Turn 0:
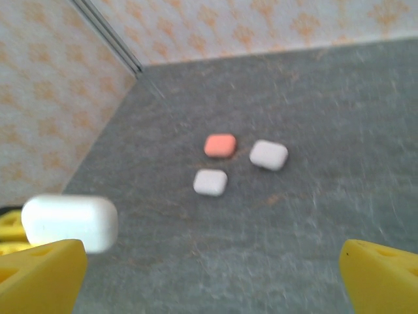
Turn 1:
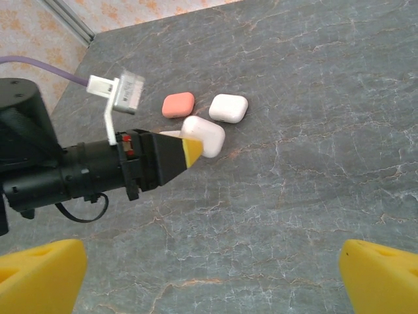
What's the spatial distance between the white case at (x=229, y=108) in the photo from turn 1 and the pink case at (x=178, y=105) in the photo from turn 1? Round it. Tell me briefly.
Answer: Just about 4 in.
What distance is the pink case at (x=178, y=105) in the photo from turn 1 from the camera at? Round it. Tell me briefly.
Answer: Around 17 in.
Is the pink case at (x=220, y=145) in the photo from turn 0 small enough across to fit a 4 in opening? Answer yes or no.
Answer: Yes.
